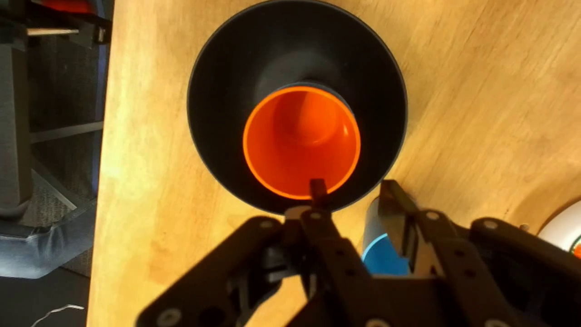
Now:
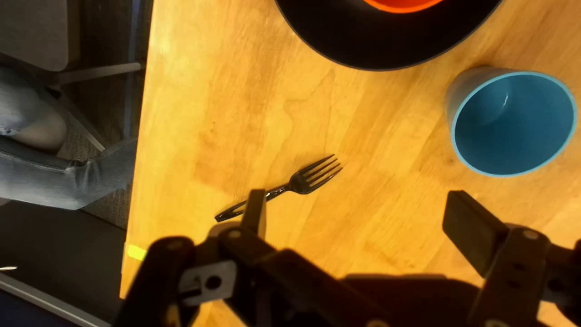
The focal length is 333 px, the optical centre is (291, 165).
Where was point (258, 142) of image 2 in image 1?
[207, 249]
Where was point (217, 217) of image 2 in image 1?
hidden
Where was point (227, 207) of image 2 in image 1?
hidden
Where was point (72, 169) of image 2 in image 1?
[35, 237]
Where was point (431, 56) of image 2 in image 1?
[340, 208]
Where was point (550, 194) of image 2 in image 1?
hidden
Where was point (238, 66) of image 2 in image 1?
[184, 188]
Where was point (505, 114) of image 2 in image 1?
hidden
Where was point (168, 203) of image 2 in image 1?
[125, 301]
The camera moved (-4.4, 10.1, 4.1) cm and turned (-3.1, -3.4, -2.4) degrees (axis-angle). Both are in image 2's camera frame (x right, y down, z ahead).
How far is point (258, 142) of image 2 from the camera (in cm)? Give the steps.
In image 1: (207, 249)
Lens distortion: small
With the camera's turn undone = (207, 249) rotated by (3.1, 3.4, 2.4) degrees = (226, 226)
Parallax in y = 226 - 142 = 84 px
Pixels from centre = 226 - 165 = 61 px
Depth = (focal length * move down - pixels from centre * move ahead) / parallax = (333 * 10.1 - 61 * 4.1) / 84 = (3363.3 - 250.1) / 84 = 3113.2 / 84 = 37.1 cm
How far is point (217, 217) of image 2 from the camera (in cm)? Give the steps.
In image 1: hidden, so can't triangulate
Estimated depth: about 42.8 cm
